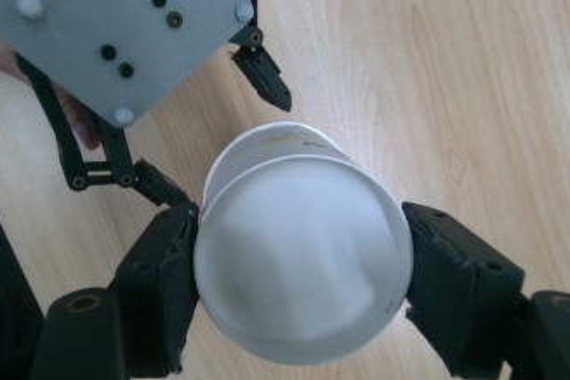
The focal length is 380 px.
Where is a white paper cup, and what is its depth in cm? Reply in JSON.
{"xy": [303, 250], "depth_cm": 8.8}
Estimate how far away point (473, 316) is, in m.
0.071
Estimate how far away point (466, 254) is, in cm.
7.4
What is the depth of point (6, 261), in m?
0.383
